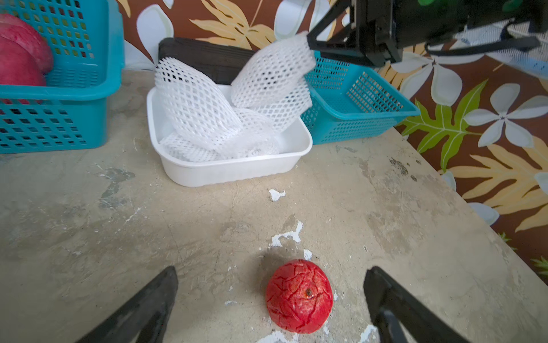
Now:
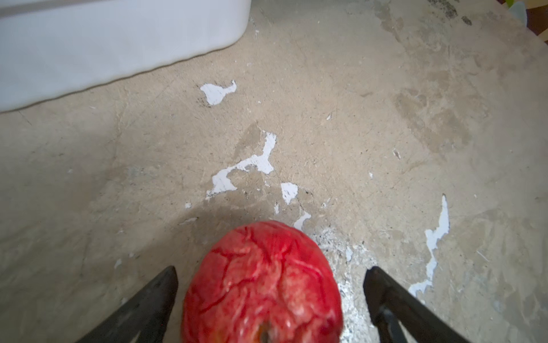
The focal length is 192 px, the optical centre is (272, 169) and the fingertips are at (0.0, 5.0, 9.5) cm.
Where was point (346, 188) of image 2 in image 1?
[336, 260]
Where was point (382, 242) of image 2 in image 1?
[354, 296]
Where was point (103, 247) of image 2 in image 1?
[224, 258]
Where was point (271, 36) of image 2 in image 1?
[303, 169]
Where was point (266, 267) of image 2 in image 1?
[309, 270]
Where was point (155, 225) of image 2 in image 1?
[245, 254]
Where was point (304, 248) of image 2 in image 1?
[321, 271]
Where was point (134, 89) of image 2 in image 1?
[240, 186]
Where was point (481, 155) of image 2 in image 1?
[416, 261]
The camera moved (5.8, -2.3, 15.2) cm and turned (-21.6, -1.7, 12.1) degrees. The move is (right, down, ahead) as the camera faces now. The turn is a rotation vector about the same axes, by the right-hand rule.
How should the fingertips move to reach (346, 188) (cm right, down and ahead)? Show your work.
Same point in image 1: (336, 260)
Lens distortion: small, but non-square pixels can throw off triangulation
Depth by eye: about 15.5 cm
Right of the camera: about 5.9 cm
Down from the camera: about 1.4 cm
Offset = (right, down, depth) - fingertips = (5.9, 1.4, 15.5) - (0.0, 5.0, 9.5) = (5.9, -3.6, 6.0) cm
Between the fingers? no
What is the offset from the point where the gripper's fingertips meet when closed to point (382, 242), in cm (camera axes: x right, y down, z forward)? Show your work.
Same point in image 1: (354, 296)
Lens distortion: small, but non-square pixels can throw off triangulation
Depth by eye: about 14.5 cm
Right of the camera: about 8.3 cm
Down from the camera: about 5.2 cm
Offset = (right, down, depth) - fingertips = (8.3, 5.2, 14.5) - (0.0, 5.0, 9.5) = (8.3, 0.2, 5.0) cm
Between the fingers? no
